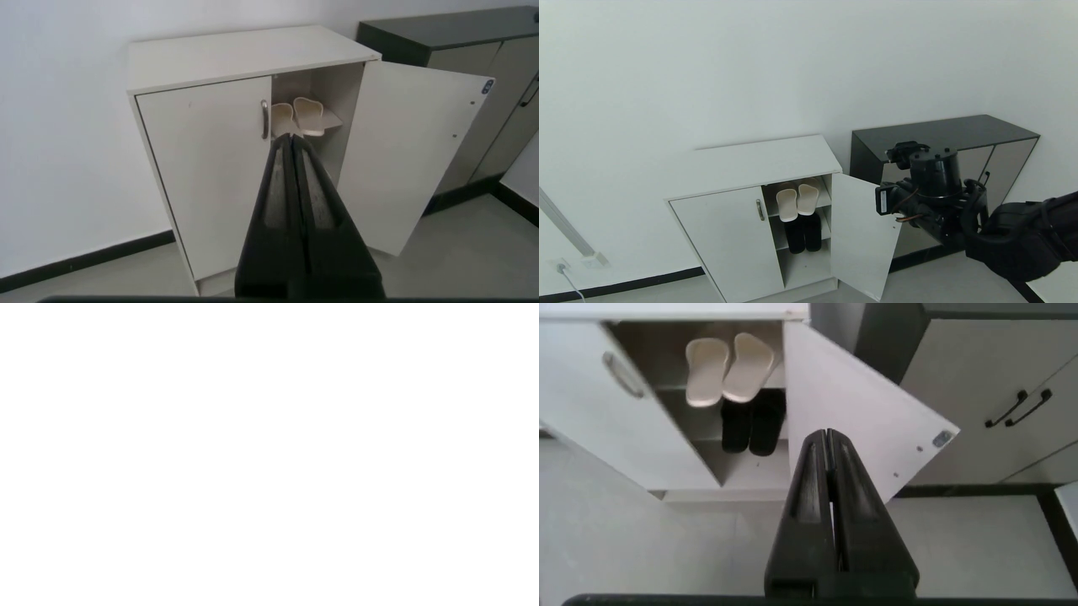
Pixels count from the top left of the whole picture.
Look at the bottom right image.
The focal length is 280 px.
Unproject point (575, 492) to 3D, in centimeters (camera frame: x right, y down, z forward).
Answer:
(-94.0, 16.3, 111.7)

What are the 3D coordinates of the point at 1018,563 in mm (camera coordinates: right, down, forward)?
(855, 442, 1081)

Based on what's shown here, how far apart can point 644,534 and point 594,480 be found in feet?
1.087

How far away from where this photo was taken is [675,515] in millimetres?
1101

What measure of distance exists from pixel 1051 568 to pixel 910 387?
1.151 meters

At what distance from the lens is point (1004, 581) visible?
105.5 centimetres

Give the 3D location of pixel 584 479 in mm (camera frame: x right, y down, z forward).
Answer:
(-920, 109, 1140)

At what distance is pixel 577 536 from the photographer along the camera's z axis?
1.053 metres

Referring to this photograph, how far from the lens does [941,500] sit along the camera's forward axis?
3.792 feet

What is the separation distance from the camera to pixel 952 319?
38.3cm

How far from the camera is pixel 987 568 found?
107.0 cm

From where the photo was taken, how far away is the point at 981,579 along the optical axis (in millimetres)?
1056

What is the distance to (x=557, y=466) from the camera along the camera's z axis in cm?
115.7

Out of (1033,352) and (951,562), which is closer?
(1033,352)

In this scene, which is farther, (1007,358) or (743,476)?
(743,476)

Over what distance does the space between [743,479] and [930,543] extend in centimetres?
78.6

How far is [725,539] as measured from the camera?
1.080 metres

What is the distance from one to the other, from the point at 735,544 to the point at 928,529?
780mm

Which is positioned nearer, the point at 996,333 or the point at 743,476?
the point at 996,333

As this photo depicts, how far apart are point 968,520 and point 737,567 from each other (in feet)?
3.138

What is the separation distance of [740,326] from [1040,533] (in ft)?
4.542
